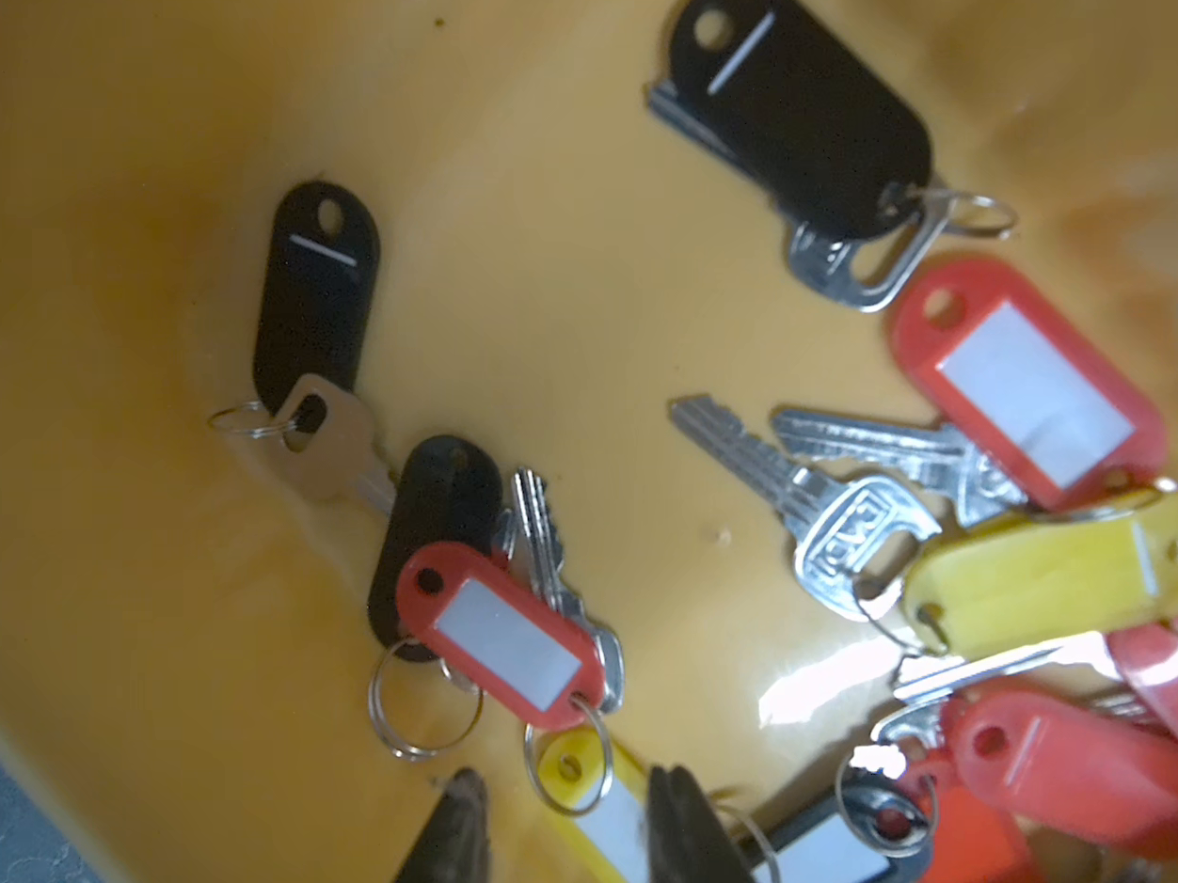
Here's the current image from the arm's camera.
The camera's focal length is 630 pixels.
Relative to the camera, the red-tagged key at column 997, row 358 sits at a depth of 10.6 centimeters.
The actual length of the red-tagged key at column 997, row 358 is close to 4.6 centimeters.
